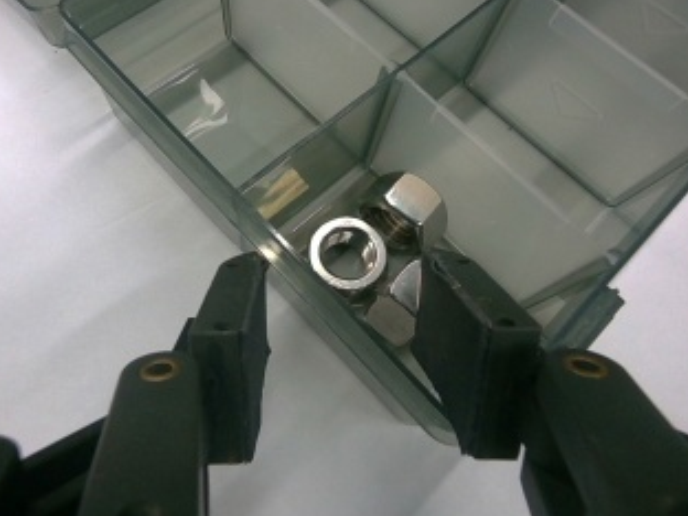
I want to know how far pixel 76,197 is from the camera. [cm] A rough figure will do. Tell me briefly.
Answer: About 13 centimetres.
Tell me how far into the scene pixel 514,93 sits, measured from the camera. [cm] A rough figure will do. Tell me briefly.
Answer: Roughly 15 centimetres.
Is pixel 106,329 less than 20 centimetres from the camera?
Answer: Yes.
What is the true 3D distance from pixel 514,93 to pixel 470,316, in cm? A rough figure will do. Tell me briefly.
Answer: About 10 centimetres, straight-line.
